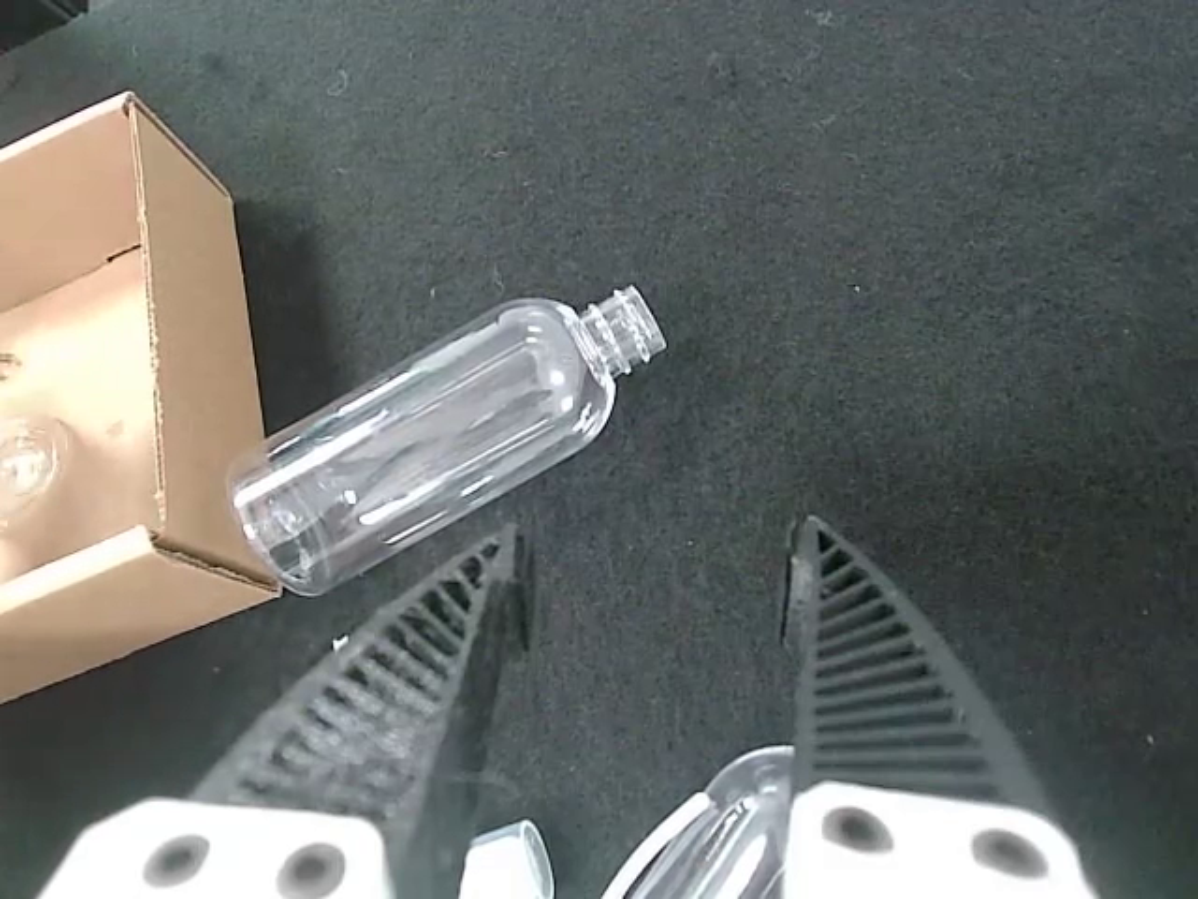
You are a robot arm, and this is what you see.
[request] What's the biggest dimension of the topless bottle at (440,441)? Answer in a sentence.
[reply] The longest measurement of the topless bottle at (440,441) is around 11.0 cm.
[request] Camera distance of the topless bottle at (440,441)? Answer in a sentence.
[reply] The topless bottle at (440,441) has a depth from the camera of 20.3 cm.
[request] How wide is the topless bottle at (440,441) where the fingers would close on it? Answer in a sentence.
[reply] A grasp on the topless bottle at (440,441) requires a jaw opening of about 4.0 cm.
